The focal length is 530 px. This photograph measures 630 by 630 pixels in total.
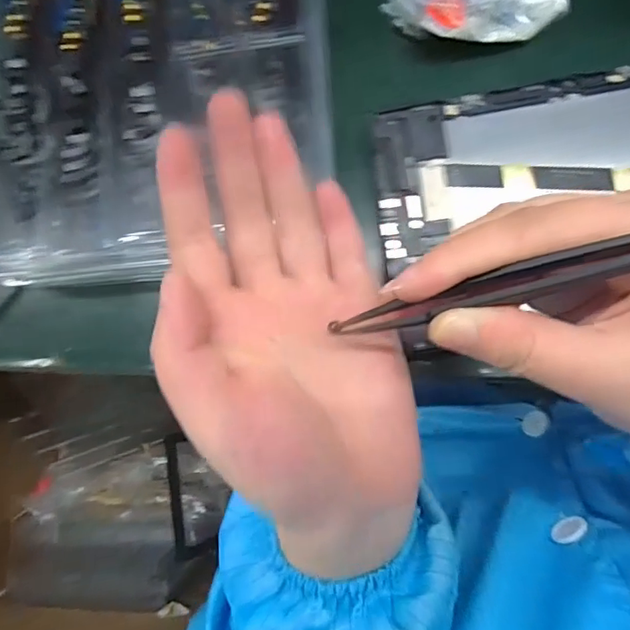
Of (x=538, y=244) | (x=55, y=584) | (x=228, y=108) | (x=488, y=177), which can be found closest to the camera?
(x=538, y=244)

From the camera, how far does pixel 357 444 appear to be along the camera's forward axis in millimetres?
168

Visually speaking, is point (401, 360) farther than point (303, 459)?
Yes

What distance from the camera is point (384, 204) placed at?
0.323 m

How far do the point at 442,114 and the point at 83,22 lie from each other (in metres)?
0.241

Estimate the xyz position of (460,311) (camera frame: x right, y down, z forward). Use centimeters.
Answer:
(4.0, -0.1, 14.7)

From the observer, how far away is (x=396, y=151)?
0.326 m

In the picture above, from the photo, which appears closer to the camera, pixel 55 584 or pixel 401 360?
pixel 401 360

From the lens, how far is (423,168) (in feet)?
1.062

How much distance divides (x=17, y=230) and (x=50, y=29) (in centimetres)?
13.4

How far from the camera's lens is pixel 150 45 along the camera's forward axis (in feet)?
1.108

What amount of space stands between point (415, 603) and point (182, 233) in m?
0.151

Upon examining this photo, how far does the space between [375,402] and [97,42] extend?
1.016 feet

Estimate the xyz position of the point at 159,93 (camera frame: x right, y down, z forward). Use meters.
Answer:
(-0.098, -0.139, 0.329)

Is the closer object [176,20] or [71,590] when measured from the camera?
[176,20]

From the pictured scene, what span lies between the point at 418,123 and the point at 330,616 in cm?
27.1

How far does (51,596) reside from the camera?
2.450 feet

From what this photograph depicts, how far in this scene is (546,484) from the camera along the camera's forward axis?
0.336 metres

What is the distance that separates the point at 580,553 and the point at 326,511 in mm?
185

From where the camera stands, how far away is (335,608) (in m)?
0.187

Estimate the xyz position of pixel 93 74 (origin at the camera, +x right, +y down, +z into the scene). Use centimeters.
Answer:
(-14.2, -15.4, 33.4)

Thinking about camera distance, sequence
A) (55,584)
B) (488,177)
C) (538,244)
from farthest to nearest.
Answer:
(55,584) → (488,177) → (538,244)

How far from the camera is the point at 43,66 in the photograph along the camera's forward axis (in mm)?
342
